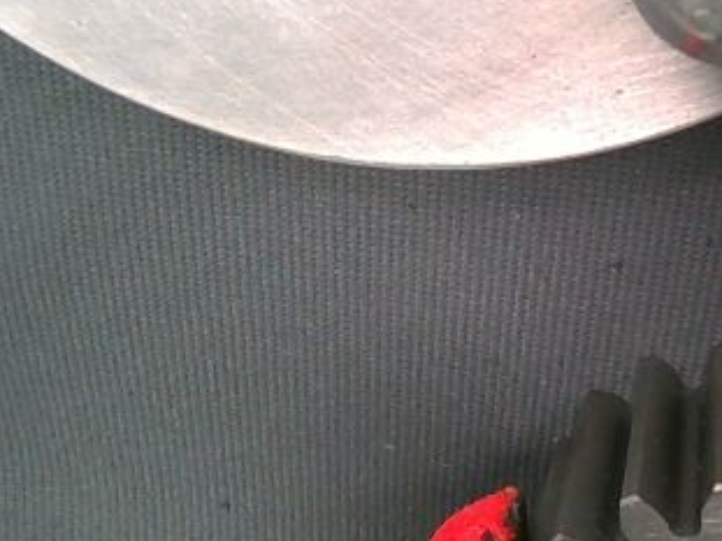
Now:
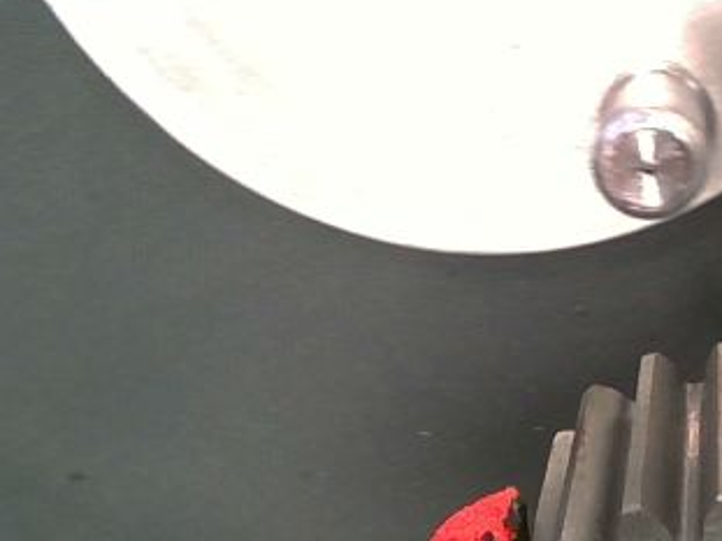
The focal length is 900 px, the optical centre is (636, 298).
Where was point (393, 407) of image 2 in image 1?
[340, 409]
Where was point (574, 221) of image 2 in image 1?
[592, 109]
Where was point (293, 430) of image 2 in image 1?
[202, 443]
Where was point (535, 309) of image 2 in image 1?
[540, 259]
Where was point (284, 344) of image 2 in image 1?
[173, 320]
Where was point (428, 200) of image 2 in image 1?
[357, 82]
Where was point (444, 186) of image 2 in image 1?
[382, 57]
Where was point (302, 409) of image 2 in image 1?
[211, 414]
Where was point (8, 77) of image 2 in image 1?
out of view
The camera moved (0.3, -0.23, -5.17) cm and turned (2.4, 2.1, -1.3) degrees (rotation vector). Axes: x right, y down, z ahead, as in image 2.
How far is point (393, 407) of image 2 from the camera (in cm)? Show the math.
Match in image 1: (340, 409)
Lens distortion: small
Corrected for the turn = (340, 409) rotated by (-2.4, -2.1, 1.3) degrees = (298, 442)
Shift in x = 298 - 393 = -95 px
Pixels from centre = 298 - 636 = -338 px
Depth = (focal length · move right - pixels from centre · move ahead) / shift = (900 · 0.3 - (-338) · (-5.17)) / (-95) = (270 - 1747.46) / (-95) = -1477.46 / (-95) = 15.6 cm
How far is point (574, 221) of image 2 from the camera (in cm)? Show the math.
Match in image 1: (592, 109)
Lens distortion: small
Corrected for the turn = (592, 109) rotated by (-2.4, -2.1, 1.3) degrees = (563, 146)
Shift in y = 146 - 221 = -75 px
Pixels from centre = 146 - 298 = -152 px
Depth = (focal length · move down - pixels from centre · move ahead) / shift = (900 · (-0.23) - (-152) · (-5.17)) / (-75) = (-207 - 785.84) / (-75) = -992.84 / (-75) = 13.2 cm
